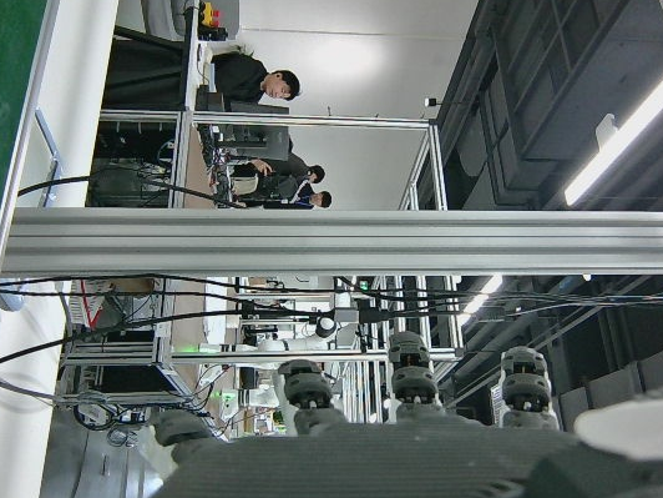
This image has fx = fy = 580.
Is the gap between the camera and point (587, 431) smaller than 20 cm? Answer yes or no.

Yes

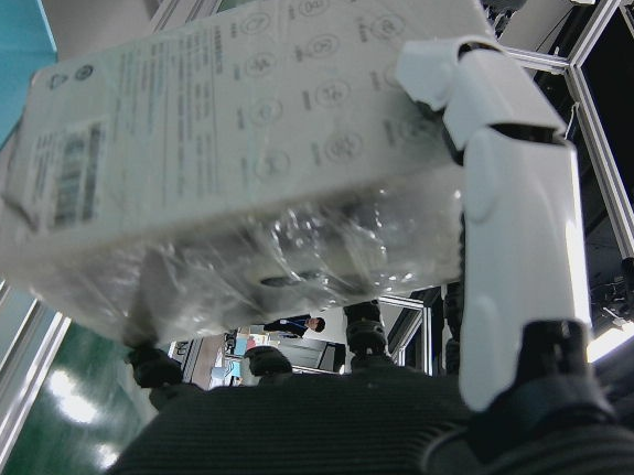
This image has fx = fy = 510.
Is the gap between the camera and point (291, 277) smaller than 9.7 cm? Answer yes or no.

No

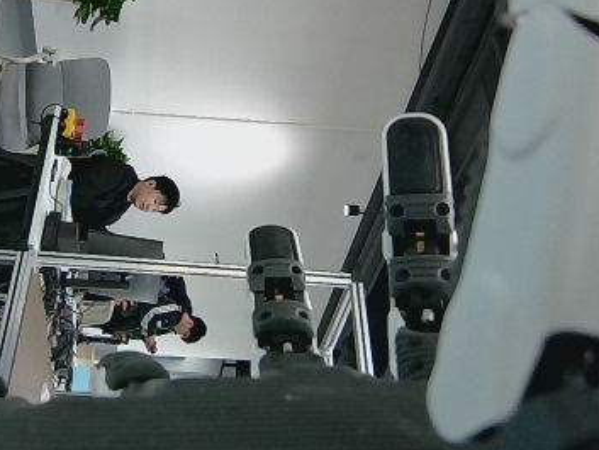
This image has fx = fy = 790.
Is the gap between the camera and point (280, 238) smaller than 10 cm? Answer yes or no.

No

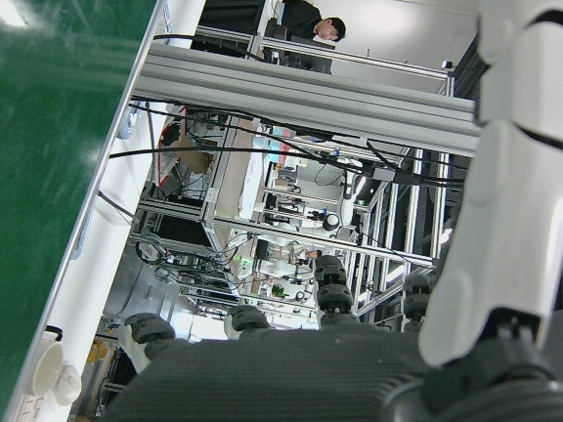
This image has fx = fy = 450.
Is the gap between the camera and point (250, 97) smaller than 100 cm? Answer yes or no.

Yes

